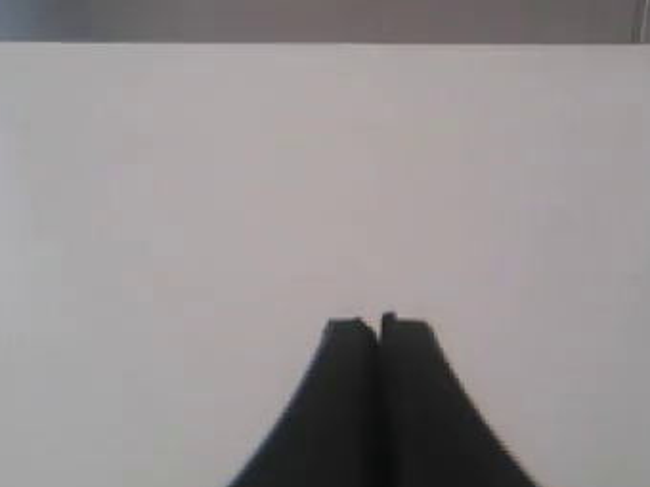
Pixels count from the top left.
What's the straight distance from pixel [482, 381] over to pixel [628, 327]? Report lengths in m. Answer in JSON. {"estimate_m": 0.075}
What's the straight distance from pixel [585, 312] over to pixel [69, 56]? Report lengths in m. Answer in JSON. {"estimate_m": 0.477}
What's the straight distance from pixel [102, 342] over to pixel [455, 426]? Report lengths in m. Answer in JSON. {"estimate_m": 0.352}
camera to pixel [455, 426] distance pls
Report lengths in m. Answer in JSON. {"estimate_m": 0.091}
